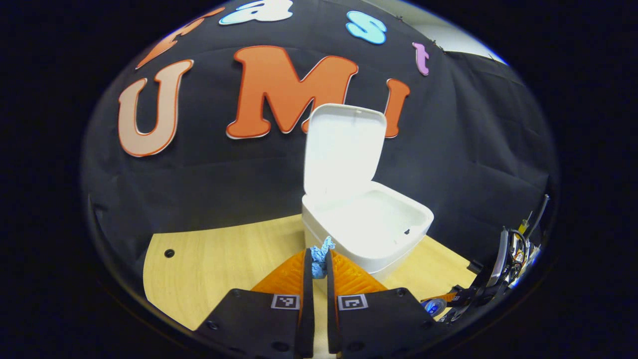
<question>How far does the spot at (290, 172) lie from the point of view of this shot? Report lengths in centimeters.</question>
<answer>About 50.6 cm.</answer>
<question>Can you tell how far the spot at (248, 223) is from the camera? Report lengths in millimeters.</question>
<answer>About 530 mm.</answer>
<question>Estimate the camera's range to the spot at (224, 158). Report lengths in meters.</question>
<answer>About 0.376 m.</answer>
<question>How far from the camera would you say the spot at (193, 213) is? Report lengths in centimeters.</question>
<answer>About 39.6 cm.</answer>
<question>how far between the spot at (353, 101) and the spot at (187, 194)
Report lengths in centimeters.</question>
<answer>About 62.6 cm.</answer>
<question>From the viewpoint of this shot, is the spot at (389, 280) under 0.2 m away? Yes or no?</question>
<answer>No.</answer>
